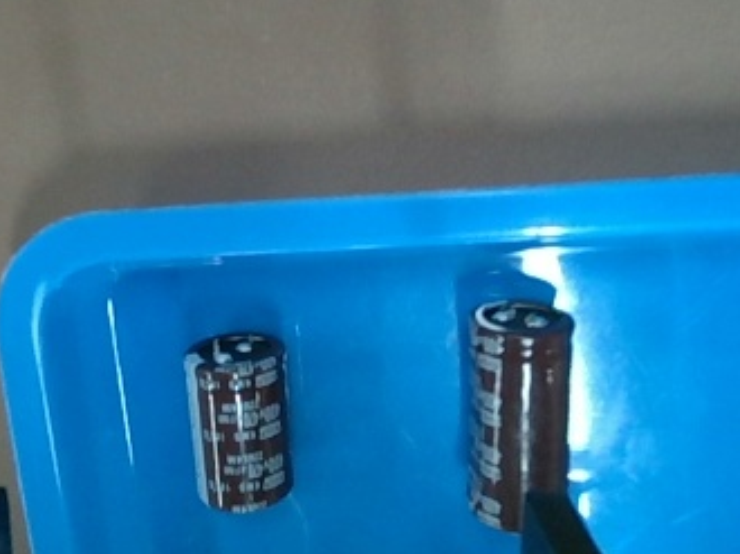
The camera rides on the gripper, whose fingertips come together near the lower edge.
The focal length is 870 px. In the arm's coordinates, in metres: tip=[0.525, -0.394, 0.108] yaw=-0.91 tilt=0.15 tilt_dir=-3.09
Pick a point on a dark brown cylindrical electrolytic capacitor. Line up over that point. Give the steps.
Dark brown cylindrical electrolytic capacitor: at (236, 377)
Going straight down, the gripper lands at: (318, 334)
Error right in the picture ≈ -0.021 m
Error up in the picture ≈ -0.004 m
Picture right, in the arm's axes = (cos(yaw), sin(yaw)) = (cos(-0.91), sin(-0.91)) = (0.614, -0.790)
Picture up, in the arm's axes = (-sin(yaw), cos(yaw)) = (0.790, 0.614)
Move = error right × picture right + error up × picture up = -0.021 × (0.614, -0.790) + (-0.004) × (0.790, 0.614) = (-0.016, 0.014) m
New position = tip + move = (0.525, -0.394) + (-0.016, 0.014) = (0.509, -0.380) m
Length of the move = √((-0.016)² + 0.014²) = 0.021 m
Lined up before the move (within 0.02 m)? 0.021 ≥ 0.02, so no
